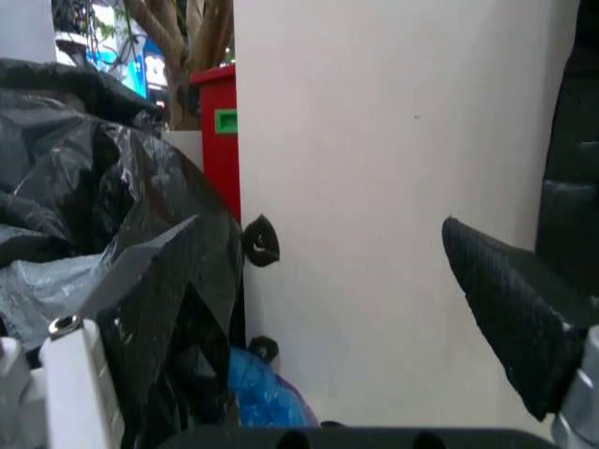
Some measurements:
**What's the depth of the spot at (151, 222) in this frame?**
About 292 millimetres from the camera.

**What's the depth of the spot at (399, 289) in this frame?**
About 451 millimetres from the camera.

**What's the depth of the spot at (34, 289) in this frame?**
About 222 millimetres from the camera.

